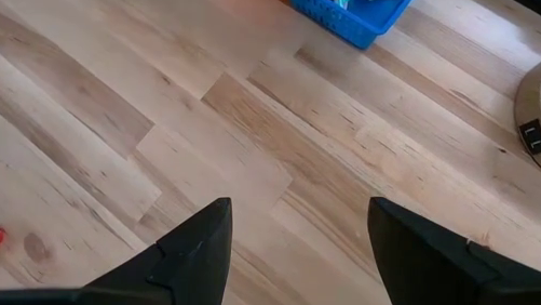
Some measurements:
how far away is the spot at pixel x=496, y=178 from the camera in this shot 12.2 inches
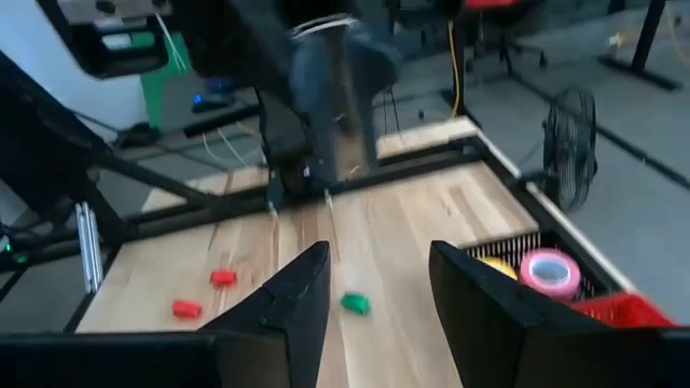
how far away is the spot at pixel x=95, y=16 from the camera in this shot 5.4 inches
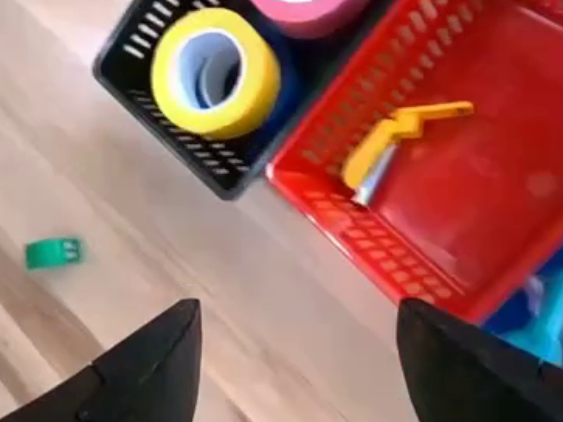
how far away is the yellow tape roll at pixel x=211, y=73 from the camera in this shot 10.8 inches
